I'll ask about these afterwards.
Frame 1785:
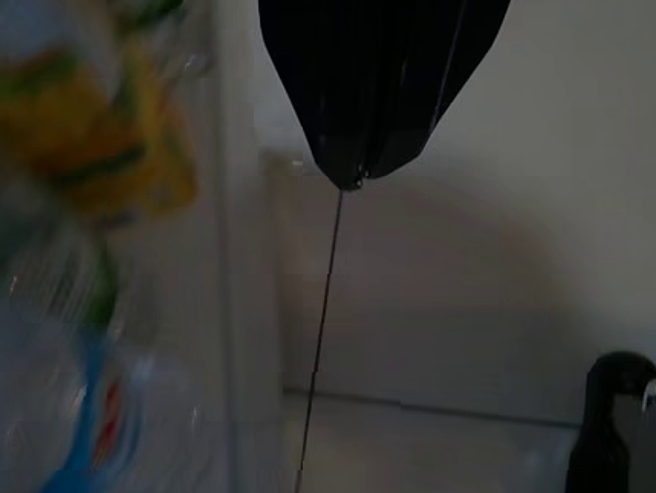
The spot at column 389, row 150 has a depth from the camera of 8.8 cm.
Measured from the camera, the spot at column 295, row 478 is 60.2 cm away.
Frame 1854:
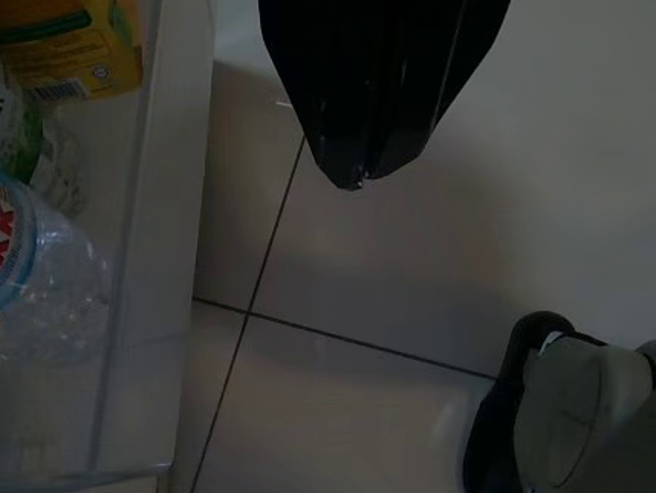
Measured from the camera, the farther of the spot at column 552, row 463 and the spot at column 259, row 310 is the spot at column 259, row 310.
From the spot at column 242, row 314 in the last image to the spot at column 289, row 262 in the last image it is 7.5 cm.
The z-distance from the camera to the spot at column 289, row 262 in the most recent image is 66.5 cm.
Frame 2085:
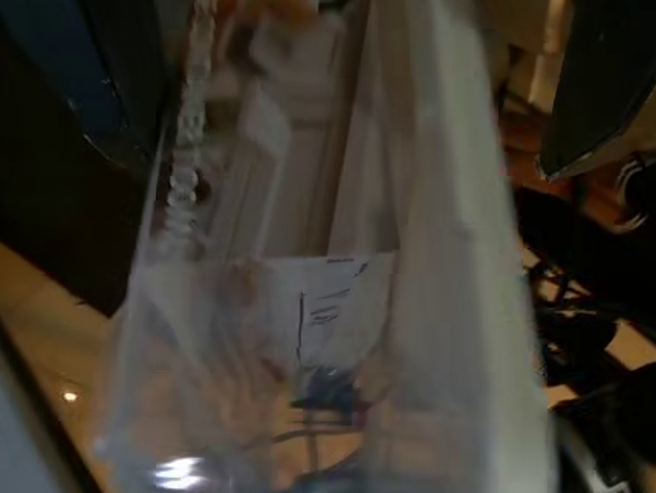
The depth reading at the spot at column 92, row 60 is 7.1 cm.
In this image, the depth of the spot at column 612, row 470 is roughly 31.5 cm.
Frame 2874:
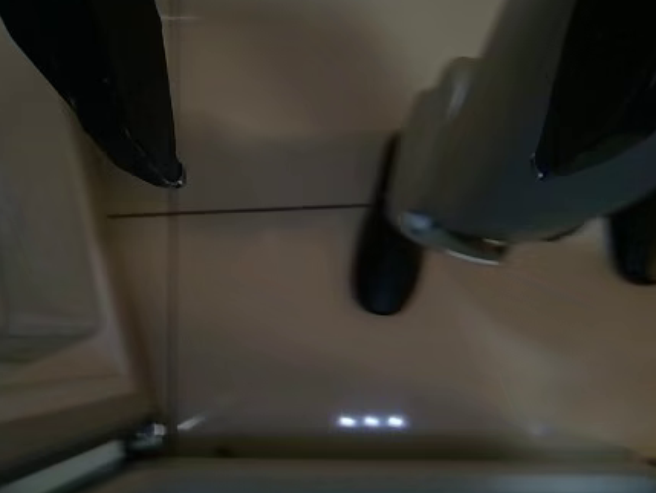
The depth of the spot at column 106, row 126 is 8.9 cm.
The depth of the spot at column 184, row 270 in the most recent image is 62.7 cm.
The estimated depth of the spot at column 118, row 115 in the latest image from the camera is 8.7 cm.
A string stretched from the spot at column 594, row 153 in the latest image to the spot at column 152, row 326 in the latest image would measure 57.2 cm.
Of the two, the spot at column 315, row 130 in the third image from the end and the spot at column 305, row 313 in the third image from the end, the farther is the spot at column 305, row 313 in the third image from the end.
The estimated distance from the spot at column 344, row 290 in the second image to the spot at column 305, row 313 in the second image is 4.9 cm.
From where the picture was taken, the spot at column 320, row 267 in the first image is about 65.1 cm away.
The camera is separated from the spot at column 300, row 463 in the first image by 60.7 cm.
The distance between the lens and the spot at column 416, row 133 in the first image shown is 8.4 cm.
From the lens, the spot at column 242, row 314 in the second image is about 65.6 cm away.
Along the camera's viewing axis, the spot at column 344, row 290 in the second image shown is 65.3 cm out.
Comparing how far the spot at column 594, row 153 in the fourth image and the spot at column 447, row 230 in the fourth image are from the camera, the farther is the spot at column 447, row 230 in the fourth image.
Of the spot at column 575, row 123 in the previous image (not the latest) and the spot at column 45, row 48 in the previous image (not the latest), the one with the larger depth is the spot at column 575, row 123 in the previous image (not the latest).
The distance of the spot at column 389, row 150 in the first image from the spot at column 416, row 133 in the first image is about 0.5 cm.
